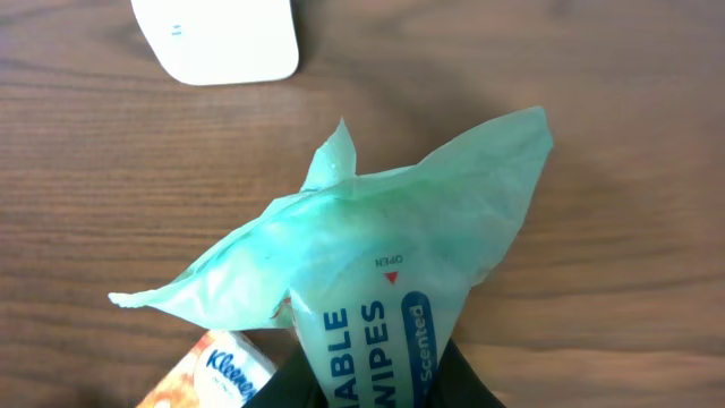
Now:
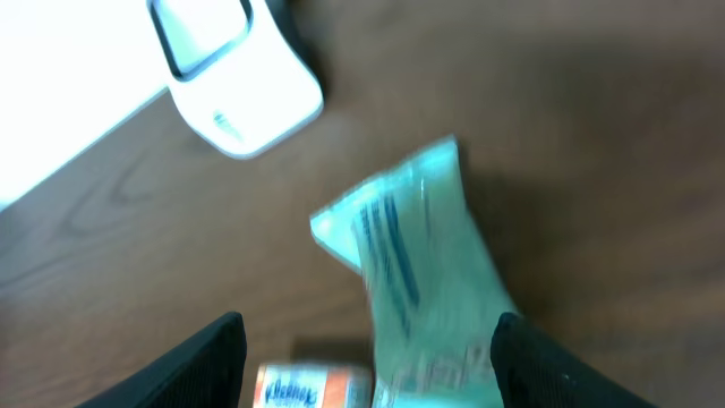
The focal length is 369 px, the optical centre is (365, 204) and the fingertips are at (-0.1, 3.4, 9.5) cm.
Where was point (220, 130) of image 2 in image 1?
[174, 47]
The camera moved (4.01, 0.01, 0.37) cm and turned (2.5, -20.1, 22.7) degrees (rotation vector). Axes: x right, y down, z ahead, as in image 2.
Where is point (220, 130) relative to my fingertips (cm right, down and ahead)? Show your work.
Same point in image 1: (174, 47)
Lens distortion: small
With the camera's turn undone = (174, 47) rotated by (-2.5, 20.1, -22.7) degrees = (281, 134)
Parallax in x = 281 - 220 = 61 px
Pixels from centre = 281 - 365 = -84 px
Depth = (focal length × move right - pixels from centre × move ahead) / parallax = (369 × 4.01 - (-84) × 0.37) / 61 = (1479.69 - (-31.08)) / 61 = 1510.77 / 61 = 24.8 cm
Right of the camera = (x - centre x) × depth / focal length = (220 - 365) × 24.8 / 369 = -9.7 cm
Down from the camera = (y - centre y) × depth / focal length = (130 - 204) × 24.8 / 369 = -5.0 cm
Offset = (right, down, depth) - fingertips = (-9.7, -5.0, 24.8) - (-0.1, 3.4, 9.5) = (-9.6, -8.4, 15.3) cm
Between the fingers? no
